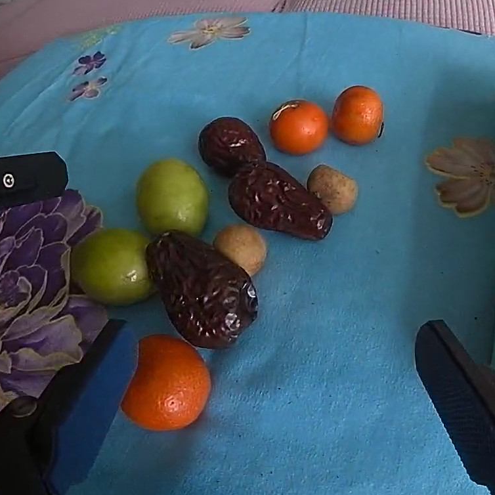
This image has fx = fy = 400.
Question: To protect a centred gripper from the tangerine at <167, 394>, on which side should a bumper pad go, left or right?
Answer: Left

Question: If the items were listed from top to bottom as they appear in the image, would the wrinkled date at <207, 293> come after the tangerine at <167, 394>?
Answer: No

